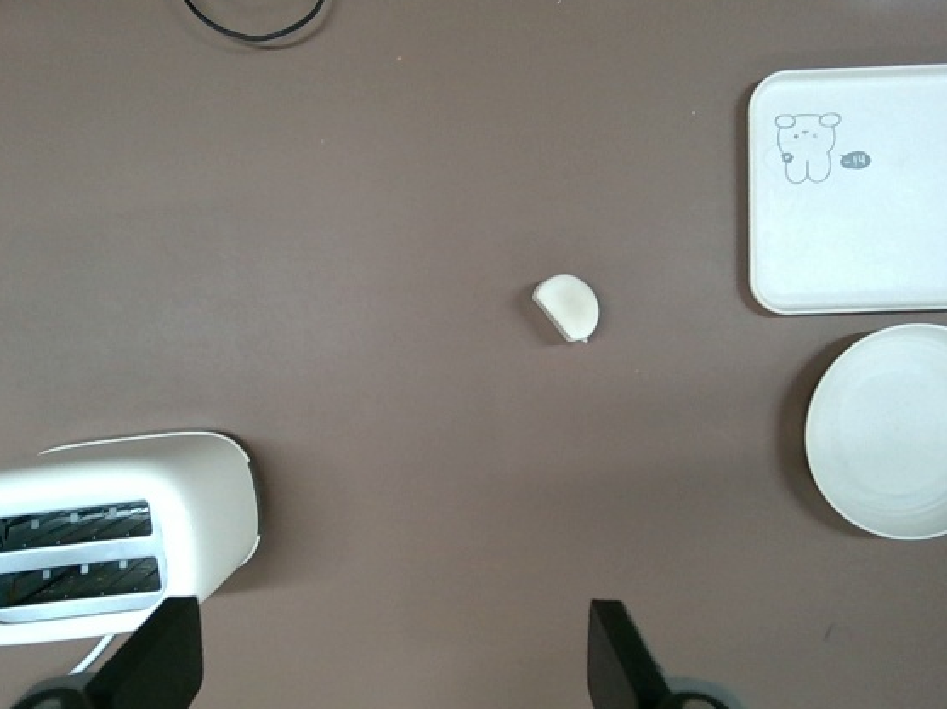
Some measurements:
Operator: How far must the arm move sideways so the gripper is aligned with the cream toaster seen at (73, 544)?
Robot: 268 mm left
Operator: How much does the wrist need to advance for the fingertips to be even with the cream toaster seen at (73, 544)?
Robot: 331 mm
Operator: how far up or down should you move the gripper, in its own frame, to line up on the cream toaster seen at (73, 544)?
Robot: 86 mm down
